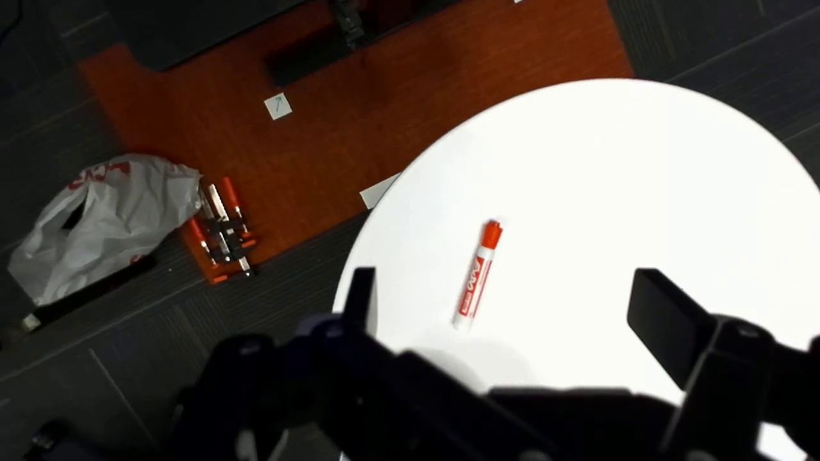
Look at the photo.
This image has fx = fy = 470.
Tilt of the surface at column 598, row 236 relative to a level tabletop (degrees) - 0°
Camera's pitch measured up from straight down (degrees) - 12°
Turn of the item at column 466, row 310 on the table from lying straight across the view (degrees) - 73°
